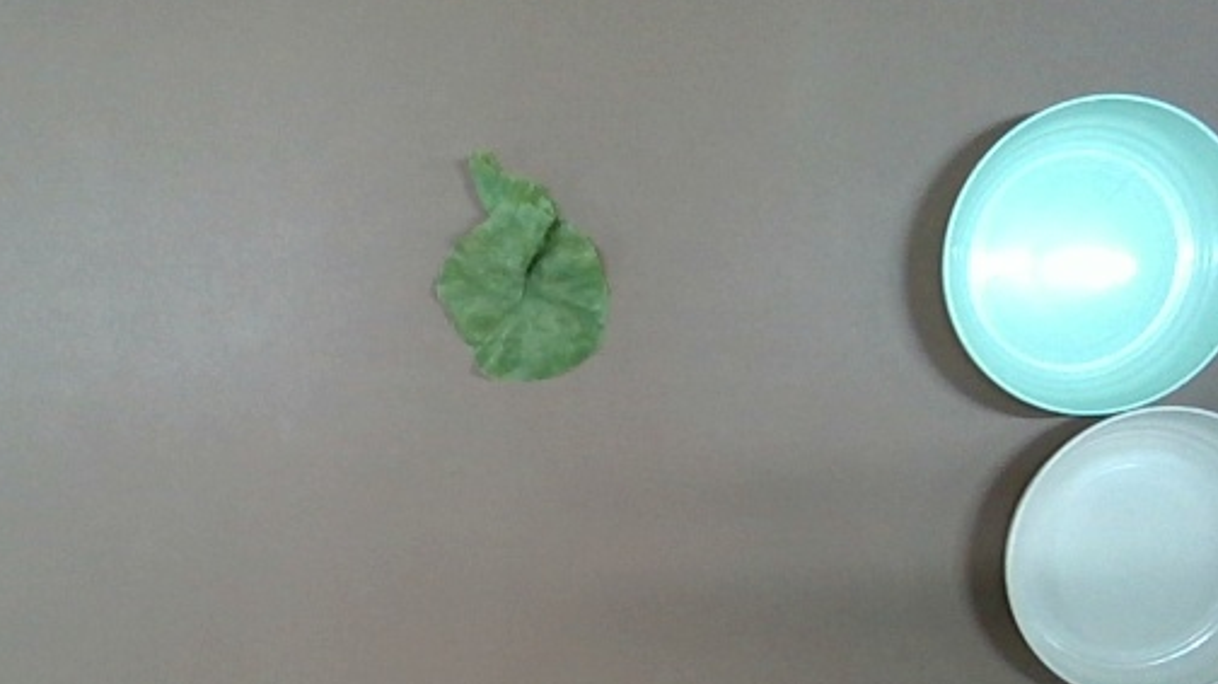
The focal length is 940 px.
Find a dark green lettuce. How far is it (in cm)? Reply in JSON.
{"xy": [520, 288], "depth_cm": 60.7}
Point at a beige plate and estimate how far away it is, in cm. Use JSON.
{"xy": [1137, 554], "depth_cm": 62.7}
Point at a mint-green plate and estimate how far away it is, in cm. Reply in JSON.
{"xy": [1093, 252], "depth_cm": 60.6}
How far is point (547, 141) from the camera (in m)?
0.604
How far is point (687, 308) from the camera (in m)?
0.616
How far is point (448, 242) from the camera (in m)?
0.612
